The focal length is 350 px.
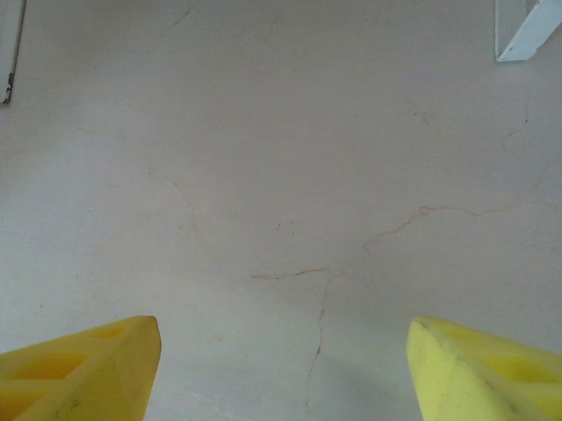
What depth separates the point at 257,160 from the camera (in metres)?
0.17

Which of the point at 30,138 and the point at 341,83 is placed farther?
the point at 30,138

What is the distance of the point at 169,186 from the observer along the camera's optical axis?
179 mm

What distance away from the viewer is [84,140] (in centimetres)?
19.6

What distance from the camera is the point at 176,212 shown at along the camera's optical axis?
0.18 m

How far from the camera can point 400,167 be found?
15.2 cm

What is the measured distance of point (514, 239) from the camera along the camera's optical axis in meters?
0.14

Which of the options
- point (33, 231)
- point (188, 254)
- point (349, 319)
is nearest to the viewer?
point (349, 319)

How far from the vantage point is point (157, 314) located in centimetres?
17.1

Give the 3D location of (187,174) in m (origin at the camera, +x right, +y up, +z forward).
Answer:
(-0.047, 0.019, 0.177)

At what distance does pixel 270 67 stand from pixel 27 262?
0.567 ft

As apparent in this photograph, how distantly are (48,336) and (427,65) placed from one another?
0.772ft

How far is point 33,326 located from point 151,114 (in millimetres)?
133

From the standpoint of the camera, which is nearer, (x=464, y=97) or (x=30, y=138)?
(x=464, y=97)

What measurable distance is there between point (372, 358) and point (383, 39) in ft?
0.47

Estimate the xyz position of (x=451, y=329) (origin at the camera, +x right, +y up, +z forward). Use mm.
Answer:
(41, -29, 82)

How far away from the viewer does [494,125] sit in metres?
0.14

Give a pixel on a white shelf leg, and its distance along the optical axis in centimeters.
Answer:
[527, 35], 12.7 centimeters
